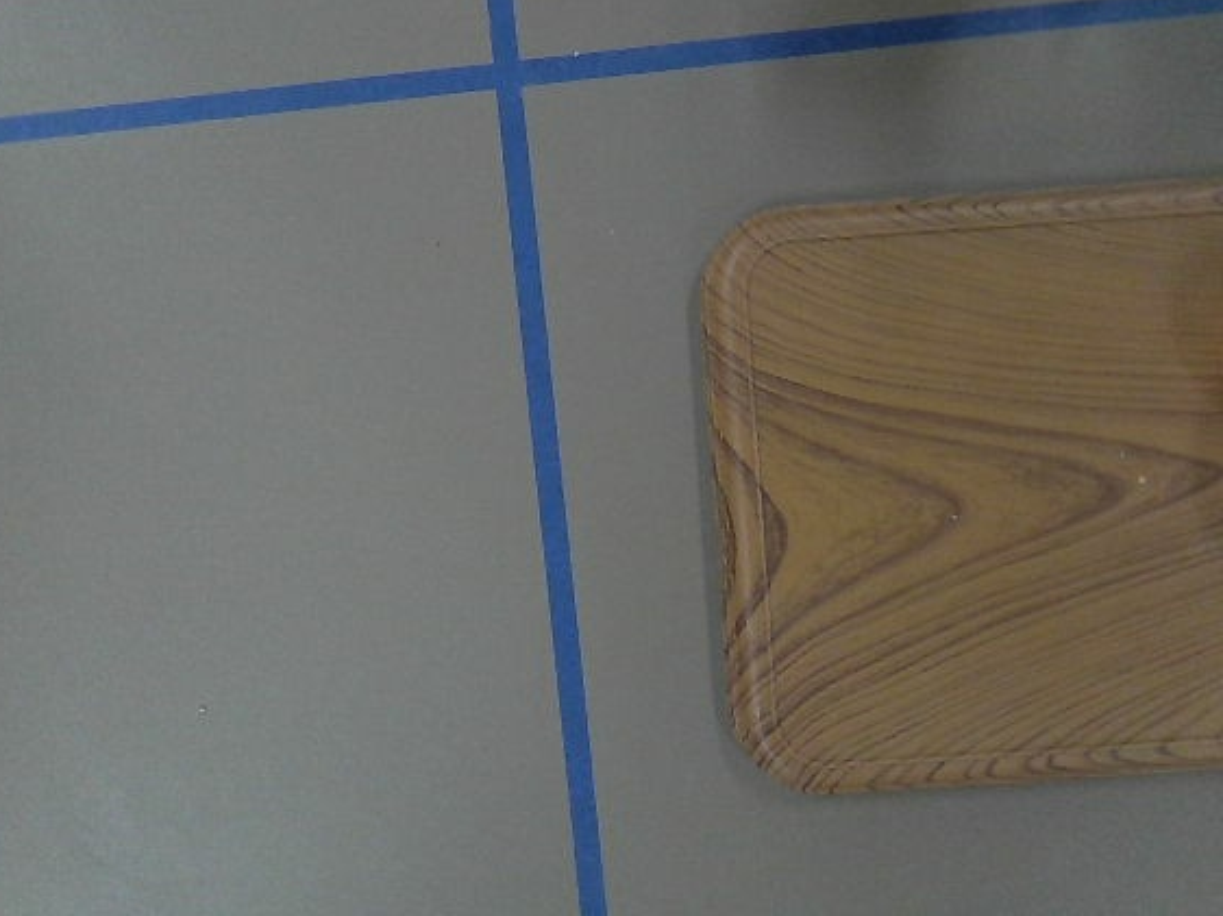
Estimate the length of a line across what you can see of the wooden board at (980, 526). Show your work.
Actual size ≈ 21.3 cm
Edge pixels: (959, 198), (997, 779)
Size in the image = sqrt((997 - 959)^2 + (779 - 198)^2) = 582 px
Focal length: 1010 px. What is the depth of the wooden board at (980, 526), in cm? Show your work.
Distance = focal length * actual size / size in the image = 1010 * 21.3 / 582 = 37.0 cm
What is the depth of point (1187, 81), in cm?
38.0
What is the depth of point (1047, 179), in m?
0.381
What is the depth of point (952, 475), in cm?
36.8
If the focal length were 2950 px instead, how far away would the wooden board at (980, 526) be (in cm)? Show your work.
Distance = focal length * actual size / size in the image = 2950 * 21.3 / 582 = 108.0 cm
